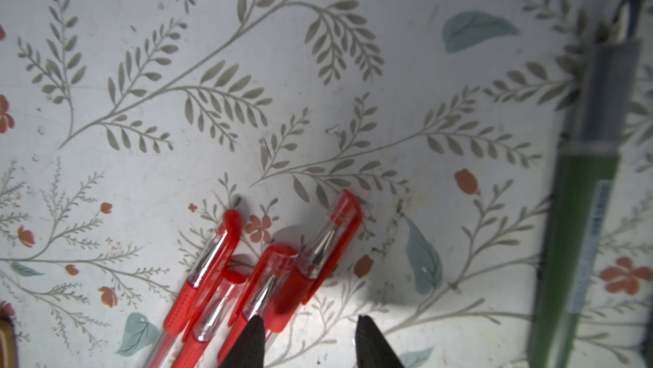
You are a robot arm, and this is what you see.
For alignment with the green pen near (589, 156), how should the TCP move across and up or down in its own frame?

Shift 0.086 m right and 0.063 m up.

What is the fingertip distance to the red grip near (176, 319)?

Around 0.067 m, I'd say.

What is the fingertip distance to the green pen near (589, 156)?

Around 0.107 m, I'd say.

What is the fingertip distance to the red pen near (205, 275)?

Around 0.051 m, I'd say.

